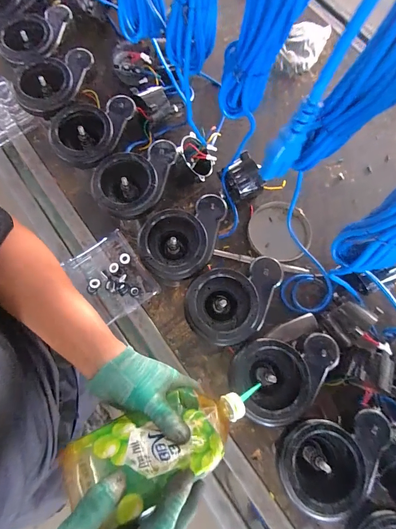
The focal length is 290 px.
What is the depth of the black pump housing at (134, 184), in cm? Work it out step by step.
Opposite edges: (91, 178), (168, 178)
Physical size ≈ 13.5 cm
Size in pixels = 168 − 91 = 77 px
Depth = focal length × physical size ÷ size in pixels = 290 × 13.5 ÷ 77 = 50.8 cm
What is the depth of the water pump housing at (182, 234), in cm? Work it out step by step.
Opposite edges: (138, 253), (227, 209)
Physical size ≈ 16.9 cm
Size in pixels = √((227 − 138)² + (253 − 209)²) = 99 px
Depth = focal length × physical size ÷ size in pixels = 290 × 16.9 ÷ 99 = 49.5 cm
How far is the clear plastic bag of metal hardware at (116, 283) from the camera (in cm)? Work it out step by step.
Opposite edges: (89, 248), (133, 311)
Physical size ≈ 16.9 cm
Size in pixels = √((133 − 89)² + (311 − 248)²) = 77 px
Depth = focal length × physical size ÷ size in pixels = 290 × 16.9 ÷ 77 = 63.6 cm
